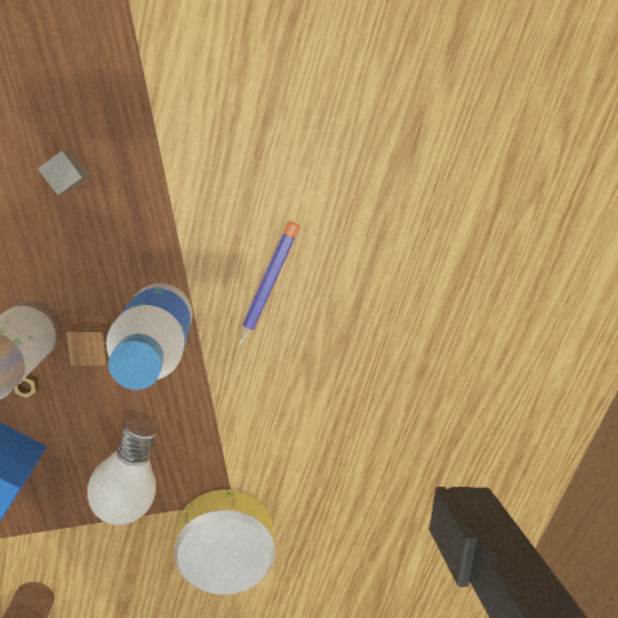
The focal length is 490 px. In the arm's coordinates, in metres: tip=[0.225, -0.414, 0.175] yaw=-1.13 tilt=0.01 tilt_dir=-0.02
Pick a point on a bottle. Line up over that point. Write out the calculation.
Bottle: at (148, 336)
Where the gripper would land: (222, 263)
Offset right in the picture ≈ -0.040 m
Offset up in the picture ≈ -0.026 m
Picture right, in the arm's axes = (cos(yaw), sin(yaw)) = (cos(-1.13), sin(-1.13)) = (0.427, -0.904)
Picture up, in the arm's axes = (-sin(yaw), cos(yaw)) = (0.904, 0.427)
Move = offset right × picture right + offset up × picture up = -0.040 × (0.427, -0.904) + (-0.026) × (0.904, 0.427) = (-0.041, 0.025) m
New position = tip + move = (0.225, -0.414) + (-0.041, 0.025) = (0.184, -0.389) m
Distance to move = √((-0.041)² + 0.025²) = 0.048 m
Lined up before moving (within 0.02 m)? 0.048 ≥ 0.02, so no
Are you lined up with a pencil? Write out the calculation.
Pencil: at (269, 278)
Where the gripper would land: (222, 263)
Offset right in the picture ≈ 0.036 m
Offset up in the picture ≈ -0.009 m
Picture right, in the arm's axes = (cos(yaw), sin(yaw)) = (cos(-1.13), sin(-1.13)) = (0.427, -0.904)
Picture up, in the arm's axes = (-sin(yaw), cos(yaw)) = (0.904, 0.427)
Move = offset right × picture right + offset up × picture up = 0.036 × (0.427, -0.904) + (-0.009) × (0.904, 0.427) = (0.007, -0.036) m
New position = tip + move = (0.225, -0.414) + (0.007, -0.036) = (0.232, -0.450) m
Distance to move = √(0.007² + (-0.036)²) = 0.037 m
Lined up (within 0.02 m)? 0.037 ≥ 0.02, so no
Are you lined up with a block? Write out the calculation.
Block: at (89, 343)
Where the gripper would land: (222, 263)
Offset right in the picture ≈ -0.095 m
Offset up in the picture ≈ -0.056 m
Picture right, in the arm's axes = (cos(yaw), sin(yaw)) = (cos(-1.13), sin(-1.13)) = (0.427, -0.904)
Picture up, in the arm's axes = (-sin(yaw), cos(yaw)) = (0.904, 0.427)
Move = offset right × picture right + offset up × picture up = -0.095 × (0.427, -0.904) + (-0.056) × (0.904, 0.427) = (-0.091, 0.062) m
New position = tip + move = (0.225, -0.414) + (-0.091, 0.062) = (0.134, -0.352) m
Distance to move = √((-0.091)² + 0.062²) = 0.110 m
Lined up (within 0.02 m)? 0.110 ≥ 0.02, so no
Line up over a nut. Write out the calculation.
Nut: at (27, 392)
Where the gripper would land: (222, 263)
Offset right in the picture ≈ -0.153 m
Offset up in the picture ≈ -0.106 m
Picture right, in the arm's axes = (cos(yaw), sin(yaw)) = (cos(-1.13), sin(-1.13)) = (0.427, -0.904)
Picture up, in the arm's axes = (-sin(yaw), cos(yaw)) = (0.904, 0.427)
Move = offset right × picture right + offset up × picture up = -0.153 × (0.427, -0.904) + (-0.106) × (0.904, 0.427) = (-0.161, 0.093) m
New position = tip + move = (0.225, -0.414) + (-0.161, 0.093) = (0.064, -0.321) m
Distance to move = √((-0.161)² + 0.093²) = 0.186 m
Lined up before moving (within 0.02 m)? 0.186 ≥ 0.02, so no
